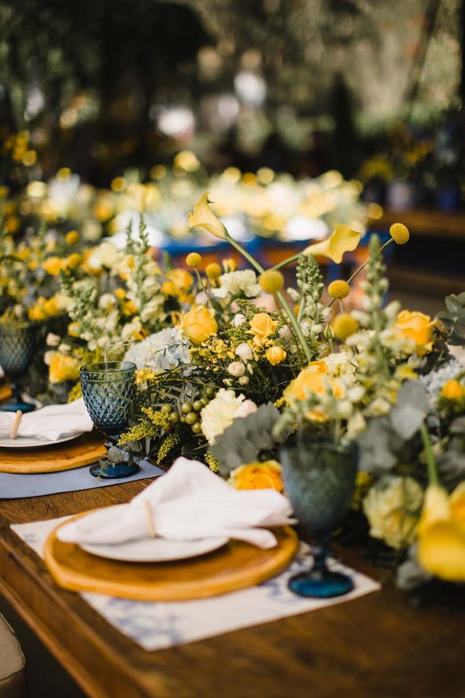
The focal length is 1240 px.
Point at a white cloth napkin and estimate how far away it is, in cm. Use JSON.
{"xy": [187, 511], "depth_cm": 159.4}
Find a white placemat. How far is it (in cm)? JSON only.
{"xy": [201, 611], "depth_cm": 141.5}
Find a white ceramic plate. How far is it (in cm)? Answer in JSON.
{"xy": [156, 550], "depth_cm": 152.1}
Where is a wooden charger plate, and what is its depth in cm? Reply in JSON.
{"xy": [169, 575], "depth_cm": 148.1}
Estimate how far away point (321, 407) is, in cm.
150.2
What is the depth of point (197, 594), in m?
1.443
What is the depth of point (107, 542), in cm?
152.6
